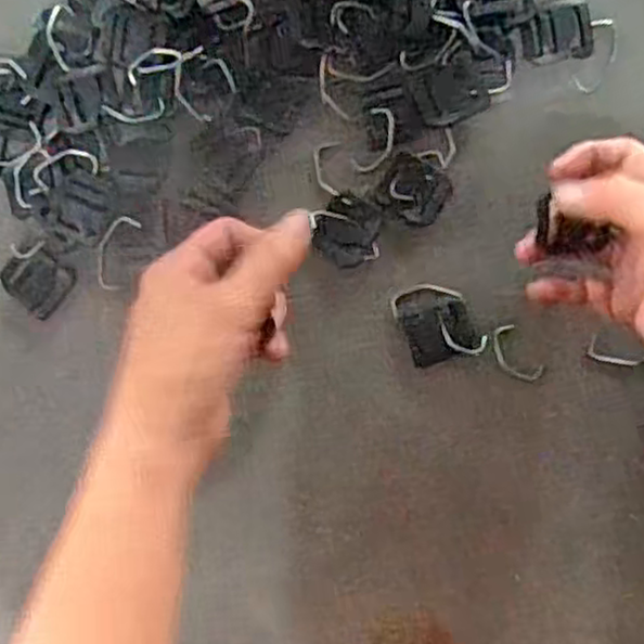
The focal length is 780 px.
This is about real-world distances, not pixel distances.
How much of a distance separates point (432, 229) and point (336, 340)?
0.076m

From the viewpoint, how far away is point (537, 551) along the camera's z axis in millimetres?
419

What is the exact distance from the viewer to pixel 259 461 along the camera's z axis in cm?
41.6

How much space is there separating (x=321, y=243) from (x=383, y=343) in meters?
0.062

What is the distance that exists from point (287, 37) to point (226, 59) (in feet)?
0.112

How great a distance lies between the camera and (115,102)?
0.414 m

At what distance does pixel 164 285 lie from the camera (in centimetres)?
33.1

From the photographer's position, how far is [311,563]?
422 millimetres

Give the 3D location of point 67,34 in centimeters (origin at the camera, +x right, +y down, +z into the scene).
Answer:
(-13.4, -15.2, 41.0)

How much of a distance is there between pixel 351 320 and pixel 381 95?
11.7cm

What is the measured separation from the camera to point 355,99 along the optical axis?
0.409 m

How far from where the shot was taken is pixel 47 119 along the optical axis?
0.414 m

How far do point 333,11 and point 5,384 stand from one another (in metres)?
0.265

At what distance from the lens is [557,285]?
0.373 metres

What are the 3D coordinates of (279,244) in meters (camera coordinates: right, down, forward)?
(-0.018, -0.033, 0.333)

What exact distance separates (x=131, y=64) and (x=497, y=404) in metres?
0.262

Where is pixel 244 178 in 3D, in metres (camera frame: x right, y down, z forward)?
(-0.041, -0.076, 0.412)

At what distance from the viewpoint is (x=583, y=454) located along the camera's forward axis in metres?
0.411
